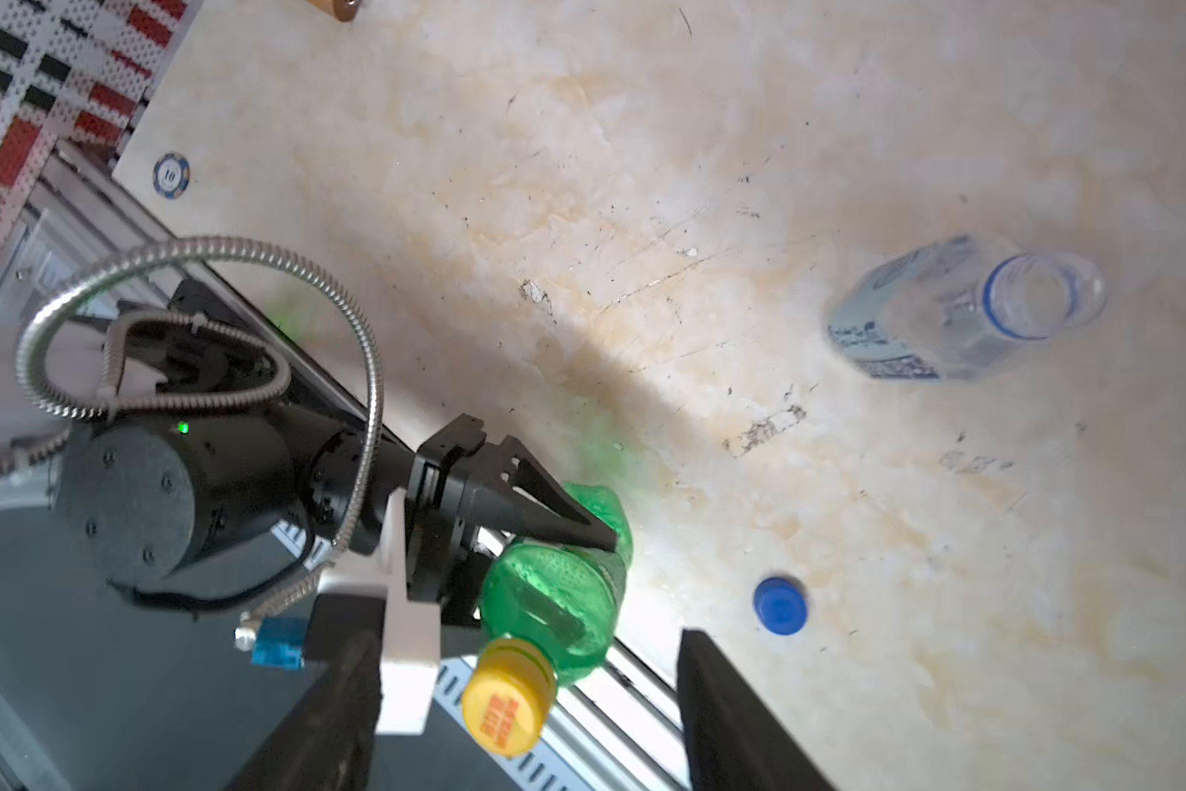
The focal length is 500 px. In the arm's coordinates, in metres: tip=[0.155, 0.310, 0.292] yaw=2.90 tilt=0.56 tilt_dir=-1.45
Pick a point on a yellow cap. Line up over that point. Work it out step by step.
Yellow cap: pixel (507, 697)
Where the gripper would land: (616, 482)
Gap right in the picture ≈ -0.024 m
Gap up in the picture ≈ -0.044 m
Picture right, in the arm's axes = (cos(yaw), sin(yaw)) = (cos(2.90), sin(2.90)) = (-0.971, 0.239)
Picture up, in the arm's axes = (-sin(yaw), cos(yaw)) = (-0.239, -0.971)
Move = gap right · picture right + gap up · picture up = -0.024 · (-0.971, 0.239) + (-0.044) · (-0.239, -0.971) = (0.034, 0.037) m
Target = tip + move = (0.155, 0.310) + (0.034, 0.037) = (0.189, 0.347) m
Distance to move = √(0.034² + 0.037²) = 0.050 m
Already lined up (within 0.02 m)? 0.050 ≥ 0.02, so no
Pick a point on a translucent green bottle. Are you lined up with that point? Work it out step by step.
Translucent green bottle: pixel (552, 594)
Where the gripper would land: (616, 482)
Gap right in the picture ≈ -0.018 m
Gap up in the picture ≈ -0.026 m
Picture right, in the arm's axes = (cos(yaw), sin(yaw)) = (cos(2.90), sin(2.90)) = (-0.971, 0.239)
Picture up, in the arm's axes = (-sin(yaw), cos(yaw)) = (-0.239, -0.971)
Move = gap right · picture right + gap up · picture up = -0.018 · (-0.971, 0.239) + (-0.026) · (-0.239, -0.971) = (0.024, 0.021) m
Target = tip + move = (0.155, 0.310) + (0.024, 0.021) = (0.179, 0.331) m
Distance to move = √(0.024² + 0.021²) = 0.032 m
Lined up (within 0.02 m)? 0.032 ≥ 0.02, so no
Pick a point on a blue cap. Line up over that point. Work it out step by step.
Blue cap: pixel (781, 606)
Where the gripper would land: (616, 482)
Gap right in the picture ≈ 0.111 m
Gap up in the picture ≈ -0.073 m
Picture right, in the arm's axes = (cos(yaw), sin(yaw)) = (cos(2.90), sin(2.90)) = (-0.971, 0.239)
Picture up, in the arm's axes = (-sin(yaw), cos(yaw)) = (-0.239, -0.971)
Move = gap right · picture right + gap up · picture up = 0.111 · (-0.971, 0.239) + (-0.073) · (-0.239, -0.971) = (-0.090, 0.097) m
Target = tip + move = (0.155, 0.310) + (-0.090, 0.097) = (0.065, 0.407) m
Distance to move = √((-0.090)² + 0.097²) = 0.132 m
Already lined up (within 0.02 m)? 0.132 ≥ 0.02, so no
